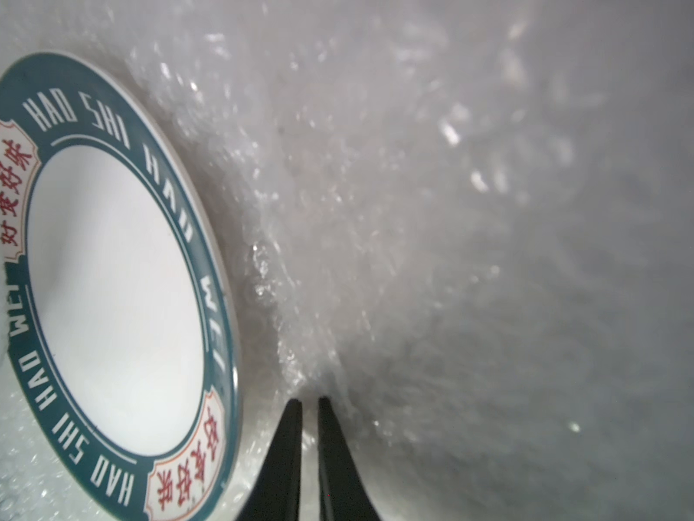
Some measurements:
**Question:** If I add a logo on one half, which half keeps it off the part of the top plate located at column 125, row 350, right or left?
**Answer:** Right

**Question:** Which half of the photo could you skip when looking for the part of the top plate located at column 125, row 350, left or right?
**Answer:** Right

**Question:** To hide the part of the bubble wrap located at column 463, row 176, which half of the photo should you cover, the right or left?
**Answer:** Right

